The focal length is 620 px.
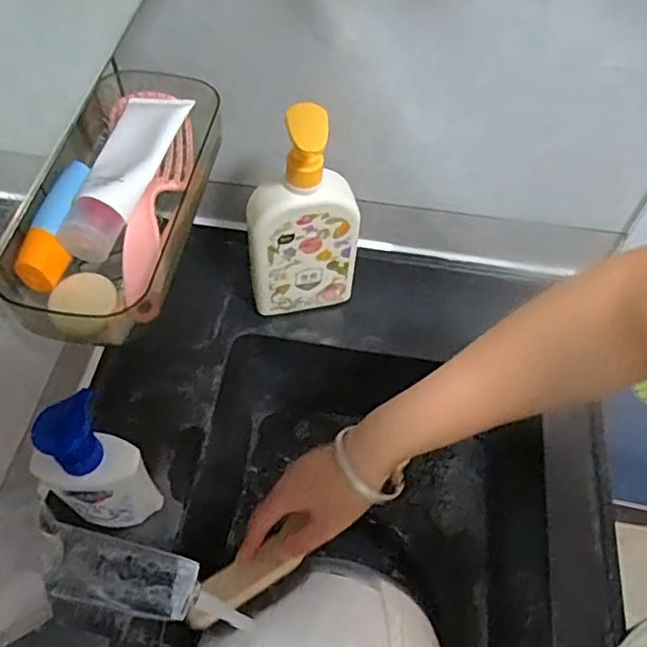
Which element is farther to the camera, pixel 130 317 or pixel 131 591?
pixel 130 317

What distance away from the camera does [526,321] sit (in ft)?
1.30

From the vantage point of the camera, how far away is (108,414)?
1.881ft

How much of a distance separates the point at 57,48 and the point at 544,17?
416mm

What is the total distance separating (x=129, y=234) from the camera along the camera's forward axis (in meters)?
0.47

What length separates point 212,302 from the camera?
654 millimetres

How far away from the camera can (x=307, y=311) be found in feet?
2.12

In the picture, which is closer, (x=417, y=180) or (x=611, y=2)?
(x=611, y=2)

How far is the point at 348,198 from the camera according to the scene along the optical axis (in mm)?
547

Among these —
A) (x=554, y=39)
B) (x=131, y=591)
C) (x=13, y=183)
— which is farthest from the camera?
(x=13, y=183)

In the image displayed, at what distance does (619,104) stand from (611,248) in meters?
0.18

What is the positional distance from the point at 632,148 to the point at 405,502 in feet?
1.36

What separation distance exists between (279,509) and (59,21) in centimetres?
44.8

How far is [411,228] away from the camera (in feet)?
2.21

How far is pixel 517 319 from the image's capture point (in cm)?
40.0

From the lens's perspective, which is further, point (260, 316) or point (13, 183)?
point (13, 183)

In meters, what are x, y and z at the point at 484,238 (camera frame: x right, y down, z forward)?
(0.175, -0.093, 0.670)

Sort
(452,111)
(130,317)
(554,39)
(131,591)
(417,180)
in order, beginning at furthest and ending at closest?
(417,180) > (452,111) > (554,39) > (130,317) > (131,591)

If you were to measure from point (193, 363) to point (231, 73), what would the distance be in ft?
0.90

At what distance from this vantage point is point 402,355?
63.6cm

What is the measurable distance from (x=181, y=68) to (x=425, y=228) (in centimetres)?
29.3

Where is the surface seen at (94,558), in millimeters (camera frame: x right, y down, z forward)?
(-143, 147, 385)

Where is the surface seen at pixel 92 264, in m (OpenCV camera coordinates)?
(-0.173, -0.044, 0.460)
